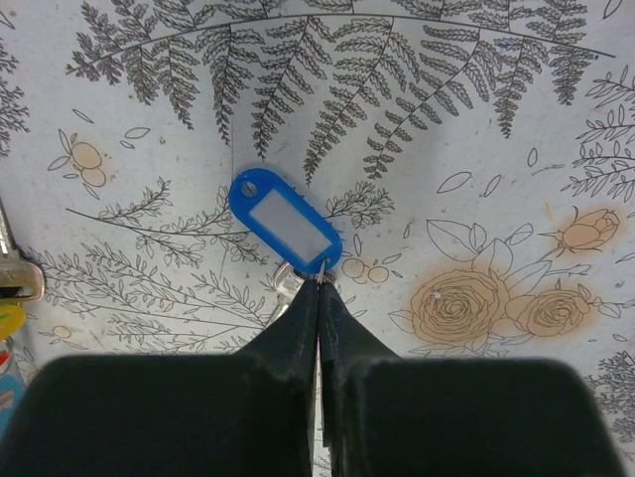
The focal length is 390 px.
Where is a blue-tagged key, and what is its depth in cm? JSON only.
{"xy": [263, 201], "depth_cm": 13.9}
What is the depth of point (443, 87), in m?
0.118
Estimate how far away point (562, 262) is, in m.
0.148
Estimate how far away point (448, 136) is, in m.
0.126
